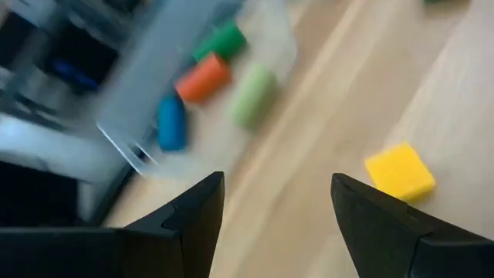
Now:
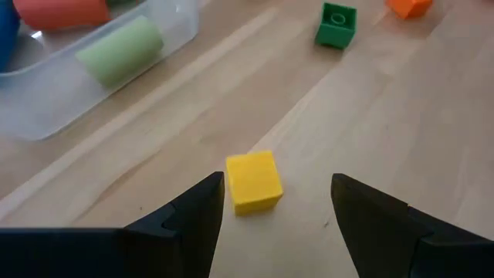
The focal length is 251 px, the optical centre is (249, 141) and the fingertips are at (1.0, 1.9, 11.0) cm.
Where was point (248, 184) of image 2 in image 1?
[394, 179]
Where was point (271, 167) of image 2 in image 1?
[412, 160]
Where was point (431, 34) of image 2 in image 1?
out of view
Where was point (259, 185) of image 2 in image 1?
[405, 180]
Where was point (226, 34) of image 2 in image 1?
[324, 40]
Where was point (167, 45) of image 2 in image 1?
[279, 77]
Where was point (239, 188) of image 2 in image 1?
[385, 185]
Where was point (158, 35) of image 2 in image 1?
[270, 72]
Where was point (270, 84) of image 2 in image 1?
[386, 71]
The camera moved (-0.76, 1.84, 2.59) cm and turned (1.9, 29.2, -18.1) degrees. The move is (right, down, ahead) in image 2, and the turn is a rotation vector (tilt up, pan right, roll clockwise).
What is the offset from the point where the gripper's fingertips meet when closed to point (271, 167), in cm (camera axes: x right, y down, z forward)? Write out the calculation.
In image 1: (412, 160)
Lens distortion: small
With the camera's turn undone = (412, 160) rotated by (-1.9, -29.2, 18.1) degrees = (255, 189)
Shift in y = 189 - 167 = 22 px
Pixels from centre = 189 - 141 = 48 px
Depth = (focal length * move down - pixels from centre * move ahead) / shift = (251 * 1.84 - 48 * 2.59) / 22 = (461.84 - 124.32) / 22 = 337.52 / 22 = 15.3 cm
Right of the camera = (x - centre x) * depth / focal length = (271 - 249) * 15.3 / 251 = 1.3 cm
Down from the camera = (y - centre y) * depth / focal length = (167 - 141) * 15.3 / 251 = 1.6 cm
Offset = (right, down, depth) - fingertips = (1.3, 1.6, 15.3) - (1.0, 1.9, 11.0) = (0.3, -0.3, 4.3) cm
Would the fingertips close on that exact spot? no
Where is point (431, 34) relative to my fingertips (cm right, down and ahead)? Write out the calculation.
In image 1: out of view, so can't triangulate
Estimated depth ≈ 25.8 cm
Right of the camera ≈ 19.1 cm
Down from the camera ≈ -11.2 cm
Offset = (right, down, depth) - fingertips = (19.1, -11.2, 25.8) - (1.0, 1.9, 11.0) = (18.1, -13.1, 14.8) cm
Would the fingertips close on that exact spot? no
